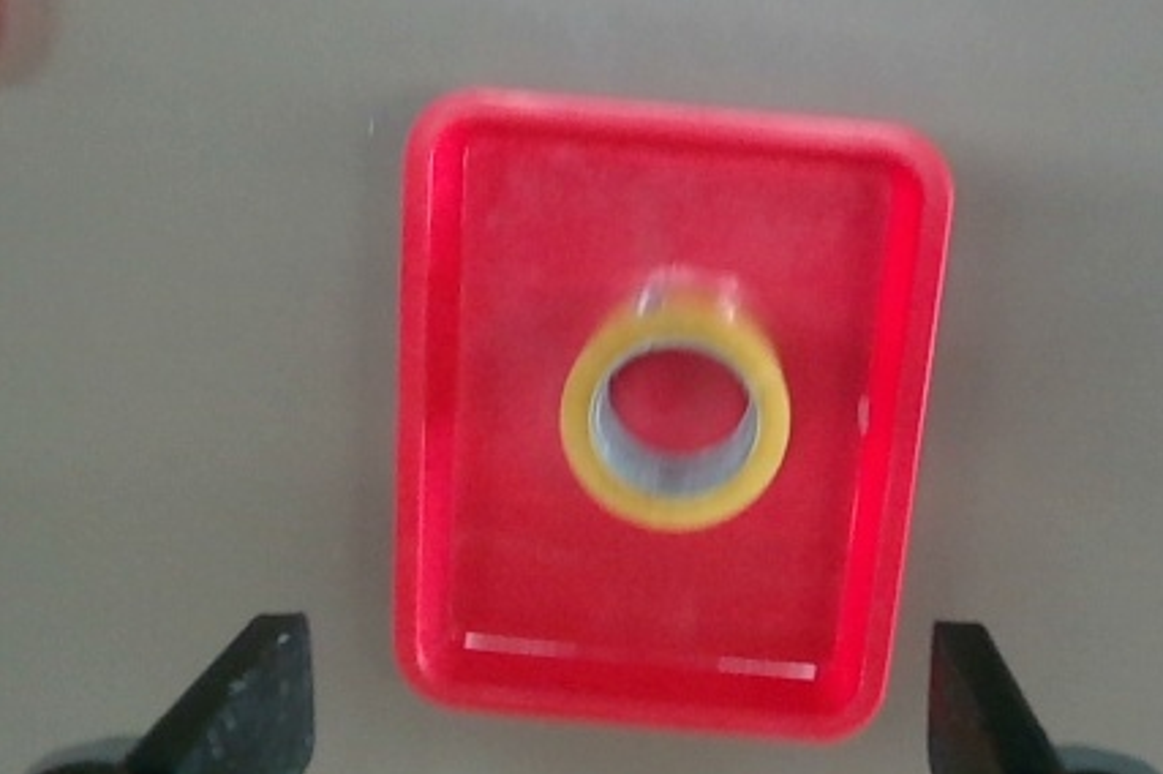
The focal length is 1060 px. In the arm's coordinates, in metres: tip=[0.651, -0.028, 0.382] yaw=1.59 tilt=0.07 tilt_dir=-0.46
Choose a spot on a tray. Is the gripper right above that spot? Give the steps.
Tray: at (475, 505)
Spot straight below the gripper: (696, 249)
Gap right in the image: about -0.122 m
Gap up in the image: about -0.140 m
Image right, in the arm's axes = (cos(yaw), sin(yaw)) = (cos(1.59), sin(1.59)) = (-0.019, 1.000)
Image up, in the arm's axes = (-sin(yaw), cos(yaw)) = (-1.000, -0.019)
Move = gap right * image right + gap up * image up = -0.122 * (-0.019, 1.000) + (-0.140) * (-1.000, -0.019) = (0.142, -0.119) m
Goal = tip + move = (0.651, -0.028) + (0.142, -0.119) = (0.793, -0.147) m
Length of the move = sqrt(0.142^2 + (-0.119)^2) = 0.185 m
Lined up (within 0.02 m)? 0.185 >= 0.02, so no
